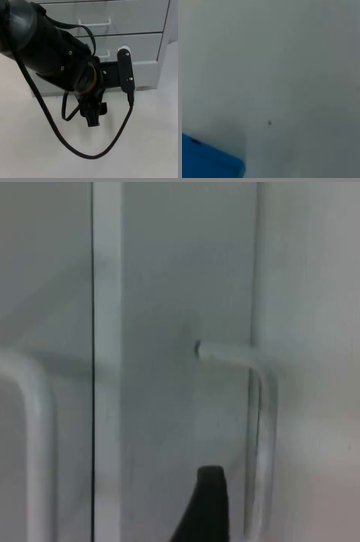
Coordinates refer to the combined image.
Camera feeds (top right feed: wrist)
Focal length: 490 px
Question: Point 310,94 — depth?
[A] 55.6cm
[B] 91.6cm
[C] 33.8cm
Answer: [C] 33.8cm

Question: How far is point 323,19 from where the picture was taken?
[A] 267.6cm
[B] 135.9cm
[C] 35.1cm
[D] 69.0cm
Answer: [C] 35.1cm

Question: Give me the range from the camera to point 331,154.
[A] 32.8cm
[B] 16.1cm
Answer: [A] 32.8cm

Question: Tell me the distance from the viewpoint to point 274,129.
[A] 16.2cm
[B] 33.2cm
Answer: [B] 33.2cm

